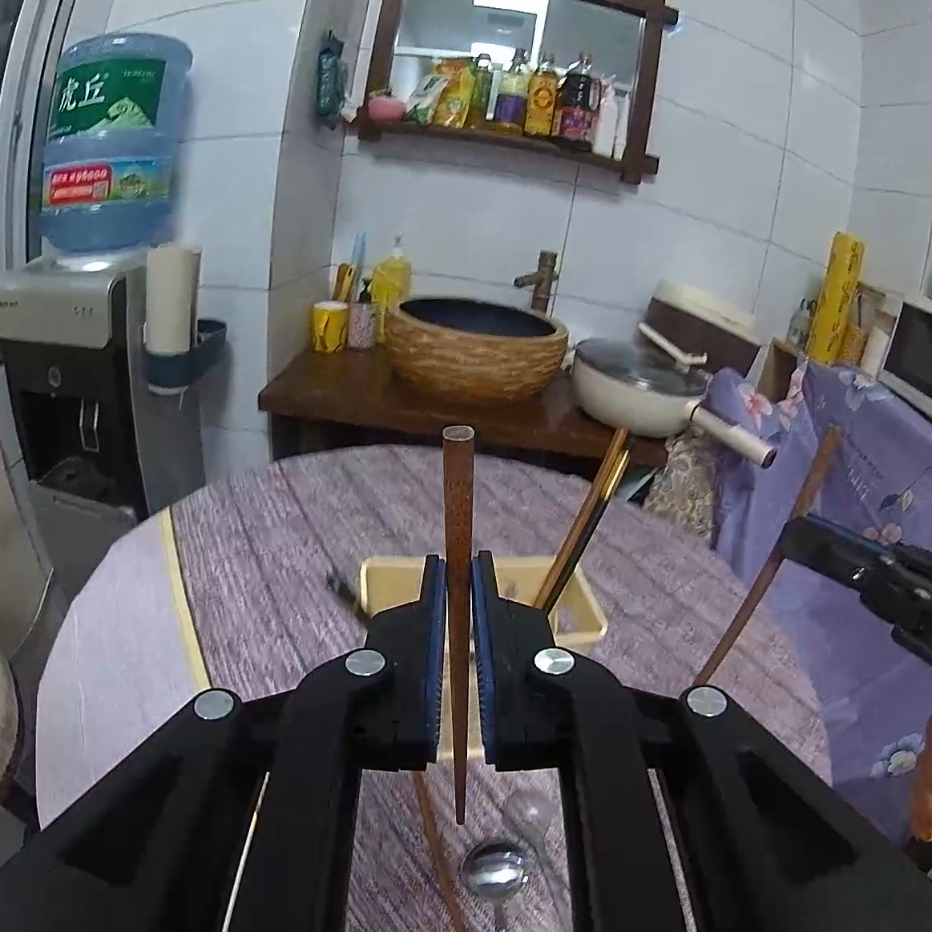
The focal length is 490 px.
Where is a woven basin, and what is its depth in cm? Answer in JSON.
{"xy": [477, 353], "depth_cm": 85.2}
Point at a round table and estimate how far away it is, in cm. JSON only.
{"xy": [264, 545], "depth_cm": 50.0}
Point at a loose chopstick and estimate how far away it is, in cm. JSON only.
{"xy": [437, 849], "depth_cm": 24.7}
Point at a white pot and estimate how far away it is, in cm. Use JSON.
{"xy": [636, 393], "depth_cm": 84.0}
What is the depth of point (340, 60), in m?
0.749
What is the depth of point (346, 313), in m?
1.103
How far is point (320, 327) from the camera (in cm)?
108.4
